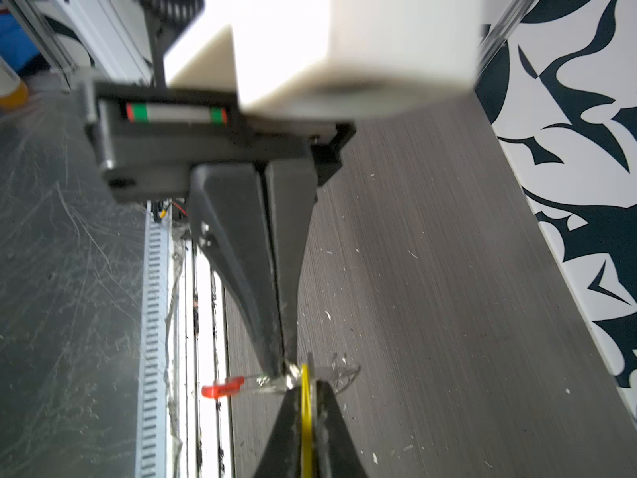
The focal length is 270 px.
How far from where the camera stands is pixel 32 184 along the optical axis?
468 mm

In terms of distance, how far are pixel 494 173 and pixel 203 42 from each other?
783mm

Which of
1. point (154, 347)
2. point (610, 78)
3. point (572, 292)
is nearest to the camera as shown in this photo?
point (154, 347)

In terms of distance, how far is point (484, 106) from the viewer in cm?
78.4

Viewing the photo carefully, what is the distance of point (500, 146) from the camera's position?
0.73 meters

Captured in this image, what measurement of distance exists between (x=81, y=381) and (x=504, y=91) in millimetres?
1068

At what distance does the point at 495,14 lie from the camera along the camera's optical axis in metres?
0.69

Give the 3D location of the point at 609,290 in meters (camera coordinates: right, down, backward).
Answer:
(0.581, 0.097, -0.553)

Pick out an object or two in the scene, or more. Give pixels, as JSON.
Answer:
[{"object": "keyring", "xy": [260, 379]}]

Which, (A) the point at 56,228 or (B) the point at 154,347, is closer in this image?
(B) the point at 154,347

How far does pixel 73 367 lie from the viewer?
0.38 metres

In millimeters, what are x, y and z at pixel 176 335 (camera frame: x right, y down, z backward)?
(-230, 146, -425)

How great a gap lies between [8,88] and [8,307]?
1.299 ft

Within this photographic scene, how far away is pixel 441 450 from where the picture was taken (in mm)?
434

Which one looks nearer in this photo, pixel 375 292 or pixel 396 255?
pixel 375 292

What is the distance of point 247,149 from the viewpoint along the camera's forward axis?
0.10 metres

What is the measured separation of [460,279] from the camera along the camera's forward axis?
55.3cm

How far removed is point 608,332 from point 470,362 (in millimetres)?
320
